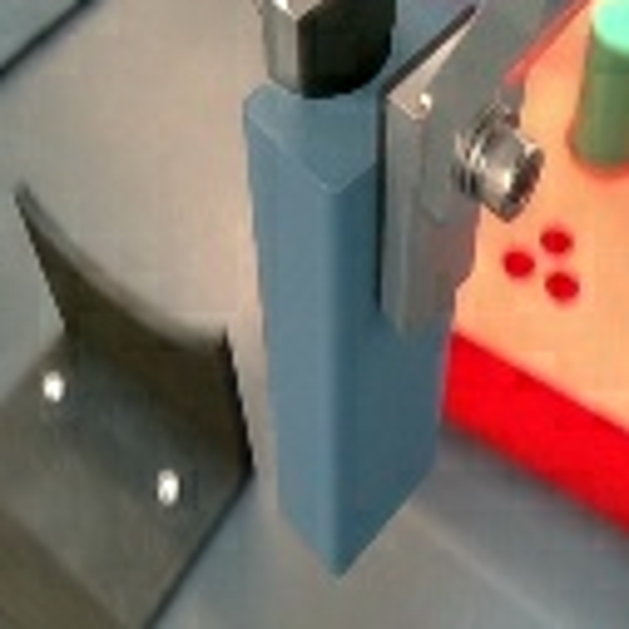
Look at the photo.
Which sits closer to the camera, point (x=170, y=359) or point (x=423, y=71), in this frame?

point (x=423, y=71)

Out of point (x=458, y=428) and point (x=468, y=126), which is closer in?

point (x=468, y=126)

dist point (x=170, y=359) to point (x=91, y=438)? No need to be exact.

6 centimeters

